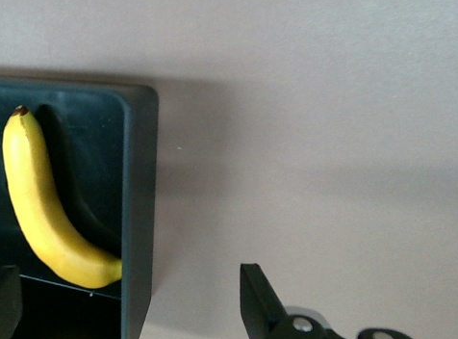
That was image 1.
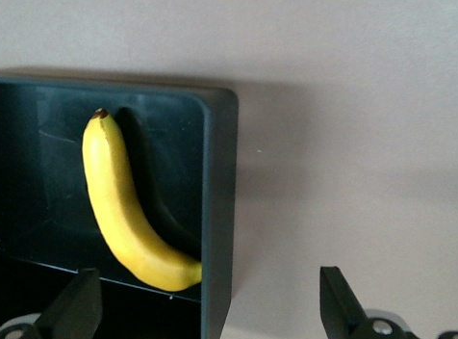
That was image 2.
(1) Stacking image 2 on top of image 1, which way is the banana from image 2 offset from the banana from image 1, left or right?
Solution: right
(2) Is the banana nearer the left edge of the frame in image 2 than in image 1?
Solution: no
